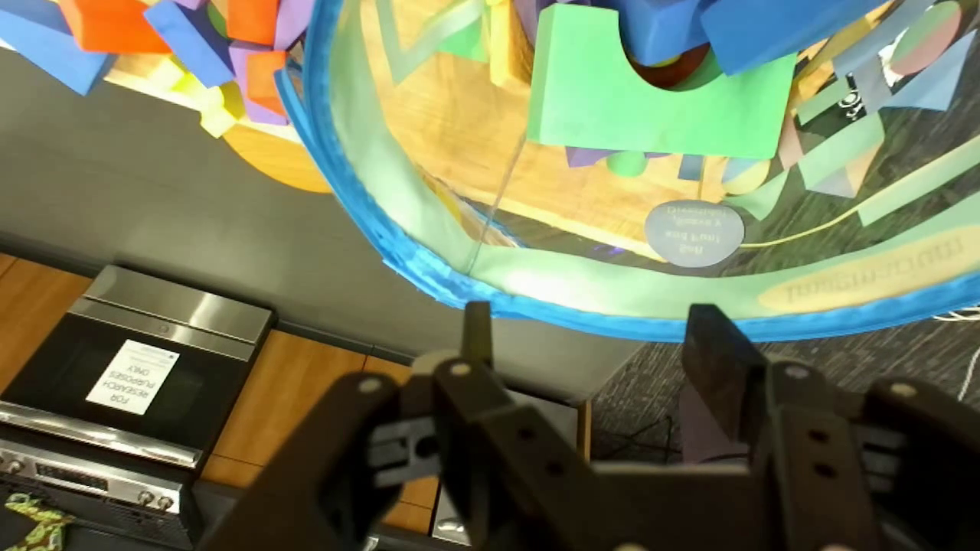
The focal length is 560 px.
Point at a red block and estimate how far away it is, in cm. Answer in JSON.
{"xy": [249, 33], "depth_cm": 44.8}
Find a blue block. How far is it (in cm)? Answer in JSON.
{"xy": [185, 29], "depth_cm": 46.1}
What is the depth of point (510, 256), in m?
0.352
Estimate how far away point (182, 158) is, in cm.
188.3
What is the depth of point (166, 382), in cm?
210.4
